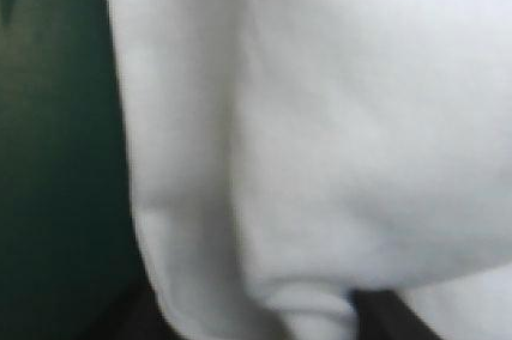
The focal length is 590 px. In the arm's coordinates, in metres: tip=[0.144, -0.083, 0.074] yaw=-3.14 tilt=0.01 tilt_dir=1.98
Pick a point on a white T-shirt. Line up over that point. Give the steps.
White T-shirt: pixel (381, 89)
Where the gripper would land: (265, 323)
Error right in the picture: about 0.018 m
Error up in the picture: about 0.051 m
Picture right, in the arm's axes = (cos(yaw), sin(yaw)) = (cos(-3.14), sin(-3.14)) = (-1.000, -0.002)
Picture up, in the arm's axes = (-sin(yaw), cos(yaw)) = (0.002, -1.000)
Move = error right * picture right + error up * picture up = 0.018 * (-1.000, -0.002) + 0.051 * (0.002, -1.000) = (-0.018, -0.051) m
Target = tip + move = (0.144, -0.083) + (-0.018, -0.051) = (0.126, -0.134) m
Distance to move = sqrt((-0.018)^2 + (-0.051)^2) = 0.054 m
Lined up to begin with (within 0.02 m)? 0.054 >= 0.02, so no
